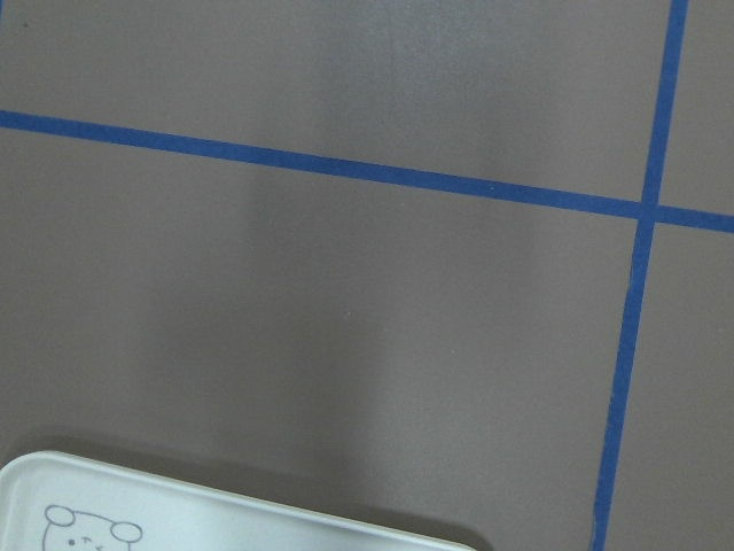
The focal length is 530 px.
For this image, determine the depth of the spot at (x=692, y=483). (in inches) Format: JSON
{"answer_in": 12.4}
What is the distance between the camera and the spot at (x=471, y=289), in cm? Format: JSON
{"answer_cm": 31.7}
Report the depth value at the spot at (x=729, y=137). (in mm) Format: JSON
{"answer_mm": 312}
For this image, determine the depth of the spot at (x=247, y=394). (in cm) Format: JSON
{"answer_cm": 32.1}
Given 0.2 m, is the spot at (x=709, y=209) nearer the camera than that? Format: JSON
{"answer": false}
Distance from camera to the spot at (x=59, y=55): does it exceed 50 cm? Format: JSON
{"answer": false}
